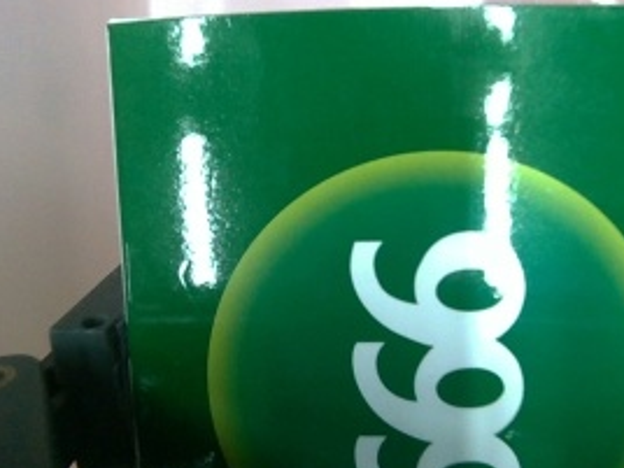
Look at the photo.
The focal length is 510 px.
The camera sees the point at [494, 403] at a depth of 6.4 centimetres.
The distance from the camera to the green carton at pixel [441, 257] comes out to 6.2 centimetres.
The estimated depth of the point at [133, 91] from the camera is 6.5 centimetres.
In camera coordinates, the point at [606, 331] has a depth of 6.2 centimetres.
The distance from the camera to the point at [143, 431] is 7.3 centimetres.
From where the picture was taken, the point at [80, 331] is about 7.2 centimetres away.
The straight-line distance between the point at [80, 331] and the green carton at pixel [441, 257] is 4.9 centimetres.
